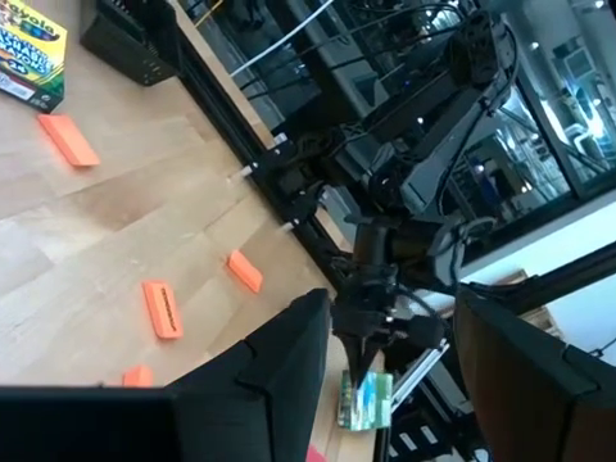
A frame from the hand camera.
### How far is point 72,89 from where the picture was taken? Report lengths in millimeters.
456 mm or so.

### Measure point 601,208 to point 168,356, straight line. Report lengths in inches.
It's about 141.8 in.

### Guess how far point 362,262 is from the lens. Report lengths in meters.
The depth is 0.490 m.

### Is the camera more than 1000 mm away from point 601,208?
Yes.

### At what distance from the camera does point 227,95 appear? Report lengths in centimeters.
70.9 cm from the camera.

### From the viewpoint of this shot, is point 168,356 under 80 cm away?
Yes.

